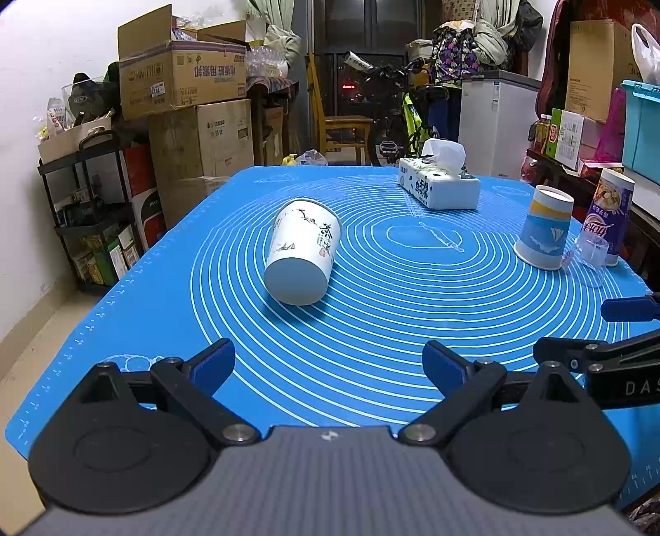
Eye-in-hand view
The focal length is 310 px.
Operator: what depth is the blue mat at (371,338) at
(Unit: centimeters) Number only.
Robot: 22.0
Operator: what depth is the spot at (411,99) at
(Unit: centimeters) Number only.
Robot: 125.0
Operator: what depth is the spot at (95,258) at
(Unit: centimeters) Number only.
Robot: 85.7
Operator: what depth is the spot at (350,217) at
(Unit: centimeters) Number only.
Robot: 40.5
